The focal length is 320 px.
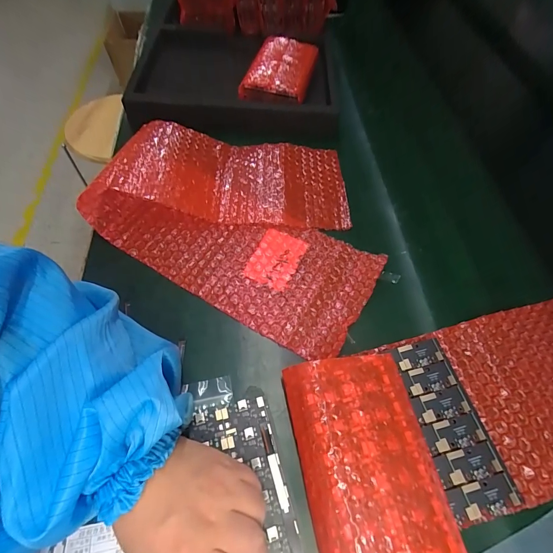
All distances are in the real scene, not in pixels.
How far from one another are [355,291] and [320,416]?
0.135 meters

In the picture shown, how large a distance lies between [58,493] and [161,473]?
0.185 feet

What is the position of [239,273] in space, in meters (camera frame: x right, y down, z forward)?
(-0.039, -0.003, 0.339)

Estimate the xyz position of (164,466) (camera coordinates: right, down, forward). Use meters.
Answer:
(-0.073, 0.123, 0.209)

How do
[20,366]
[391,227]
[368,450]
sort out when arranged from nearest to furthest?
1. [20,366]
2. [368,450]
3. [391,227]

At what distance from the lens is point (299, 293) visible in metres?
0.329

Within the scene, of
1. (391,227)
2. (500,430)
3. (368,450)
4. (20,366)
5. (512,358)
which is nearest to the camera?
(20,366)

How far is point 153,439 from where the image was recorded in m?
0.192

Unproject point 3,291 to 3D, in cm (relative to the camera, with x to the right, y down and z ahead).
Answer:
(-14.8, 0.8, 17.4)

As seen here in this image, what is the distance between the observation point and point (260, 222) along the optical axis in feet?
1.205

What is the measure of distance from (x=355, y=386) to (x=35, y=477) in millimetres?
211

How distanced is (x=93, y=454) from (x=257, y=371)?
0.456 ft

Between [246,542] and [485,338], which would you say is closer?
[246,542]

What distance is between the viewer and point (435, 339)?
306 mm

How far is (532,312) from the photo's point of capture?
0.331m

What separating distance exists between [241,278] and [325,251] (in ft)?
0.322

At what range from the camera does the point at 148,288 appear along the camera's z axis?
0.328 metres

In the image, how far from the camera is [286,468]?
251 millimetres

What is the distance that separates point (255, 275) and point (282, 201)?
10.4 cm

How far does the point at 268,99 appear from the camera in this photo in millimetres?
444

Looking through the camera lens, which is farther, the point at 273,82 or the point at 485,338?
the point at 273,82

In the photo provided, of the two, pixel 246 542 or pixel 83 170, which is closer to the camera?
pixel 246 542

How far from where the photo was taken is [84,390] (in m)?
0.199
